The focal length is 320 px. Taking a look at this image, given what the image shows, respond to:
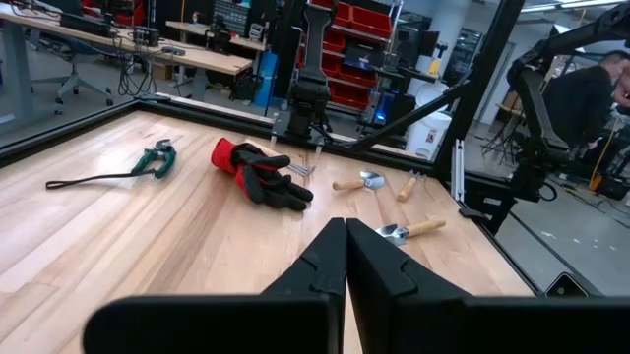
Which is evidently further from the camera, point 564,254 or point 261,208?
point 564,254

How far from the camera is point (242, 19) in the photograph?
4471 millimetres

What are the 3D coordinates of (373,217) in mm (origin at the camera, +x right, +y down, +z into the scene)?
(92, 62, 524)

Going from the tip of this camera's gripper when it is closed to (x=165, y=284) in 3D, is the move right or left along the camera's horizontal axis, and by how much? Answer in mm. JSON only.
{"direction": "left", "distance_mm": 153}

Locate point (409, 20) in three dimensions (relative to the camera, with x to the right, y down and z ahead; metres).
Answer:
(1.296, -2.269, 4.489)

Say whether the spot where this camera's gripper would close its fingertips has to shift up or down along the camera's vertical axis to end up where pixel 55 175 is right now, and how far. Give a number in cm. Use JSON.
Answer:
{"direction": "up", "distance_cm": 2.5}

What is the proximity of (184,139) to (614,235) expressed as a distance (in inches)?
173.42

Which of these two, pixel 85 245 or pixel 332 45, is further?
pixel 332 45

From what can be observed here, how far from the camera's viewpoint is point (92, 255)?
308 mm

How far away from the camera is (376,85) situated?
4563mm

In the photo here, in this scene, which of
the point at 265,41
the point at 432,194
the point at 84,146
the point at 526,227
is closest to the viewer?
the point at 84,146

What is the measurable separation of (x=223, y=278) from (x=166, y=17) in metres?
5.140

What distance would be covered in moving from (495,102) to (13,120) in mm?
6245

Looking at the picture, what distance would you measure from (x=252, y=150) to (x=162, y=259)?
0.219 meters

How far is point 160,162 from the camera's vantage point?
0.512 metres

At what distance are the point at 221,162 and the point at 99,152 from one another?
0.187 meters

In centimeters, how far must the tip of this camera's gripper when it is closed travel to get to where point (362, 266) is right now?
3.2

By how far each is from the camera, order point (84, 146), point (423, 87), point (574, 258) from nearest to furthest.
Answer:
1. point (84, 146)
2. point (574, 258)
3. point (423, 87)

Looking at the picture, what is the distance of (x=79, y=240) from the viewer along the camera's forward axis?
0.321 metres

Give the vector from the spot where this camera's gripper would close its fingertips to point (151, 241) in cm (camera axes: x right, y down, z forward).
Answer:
(-19.2, 4.8, 23.6)

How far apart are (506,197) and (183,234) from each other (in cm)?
77.9

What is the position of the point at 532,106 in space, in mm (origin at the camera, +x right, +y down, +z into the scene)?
(548, -188, 807)

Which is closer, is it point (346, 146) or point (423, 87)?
point (346, 146)

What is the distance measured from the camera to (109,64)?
3.722m

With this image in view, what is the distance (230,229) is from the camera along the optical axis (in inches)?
15.78

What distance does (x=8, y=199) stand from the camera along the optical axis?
351 mm

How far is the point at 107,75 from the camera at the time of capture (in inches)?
141.90
